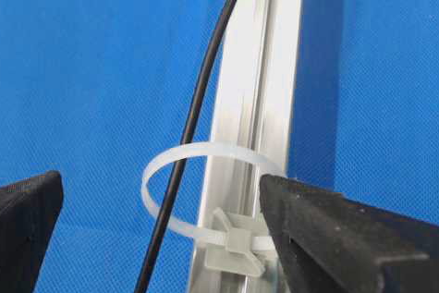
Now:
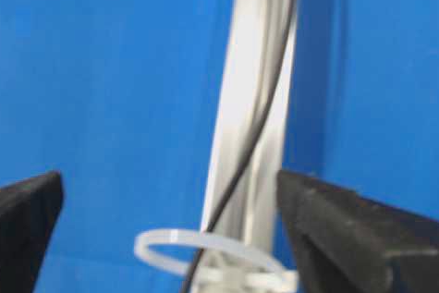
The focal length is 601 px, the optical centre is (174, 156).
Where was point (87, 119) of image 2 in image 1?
[73, 72]
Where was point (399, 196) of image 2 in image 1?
[422, 155]
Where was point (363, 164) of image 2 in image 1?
[381, 120]
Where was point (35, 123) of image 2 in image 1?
[16, 76]
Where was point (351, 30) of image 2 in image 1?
out of view
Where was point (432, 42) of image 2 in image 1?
out of view
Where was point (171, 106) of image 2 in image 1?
[167, 58]
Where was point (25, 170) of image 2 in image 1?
[4, 128]
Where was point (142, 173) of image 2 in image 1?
[135, 130]
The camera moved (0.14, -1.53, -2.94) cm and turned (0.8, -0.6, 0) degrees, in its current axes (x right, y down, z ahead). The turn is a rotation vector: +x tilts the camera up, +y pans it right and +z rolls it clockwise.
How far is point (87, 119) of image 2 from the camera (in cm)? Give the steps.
Same point in image 1: (73, 72)
Lens distortion: small
Corrected for the turn = (73, 72) rotated by (-0.8, 0.6, 0) degrees = (80, 81)
Disparity in y = 81 − 119 = -38 px
Pixels from centre = 81 − 156 = -75 px
Depth = (focal length × move down − pixels from centre × move ahead) / disparity = (601 × (-1.53) − (-75) × (-2.94)) / (-38) = (-919.53 − 220.5) / (-38) = -1140.03 / (-38) = 30.0 cm
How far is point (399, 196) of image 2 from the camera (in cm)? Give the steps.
Same point in image 1: (422, 155)
Lens distortion: small
Corrected for the turn = (422, 155) rotated by (-0.8, 0.6, 0) degrees = (429, 163)
Disparity in y = 163 − 196 = -33 px
Pixels from centre = 163 − 156 = 7 px
Depth = (focal length × move down − pixels from centre × move ahead) / disparity = (601 × (-1.53) − 7 × (-2.94)) / (-33) = (-919.53 − (-20.58)) / (-33) = -898.95 / (-33) = 27.2 cm
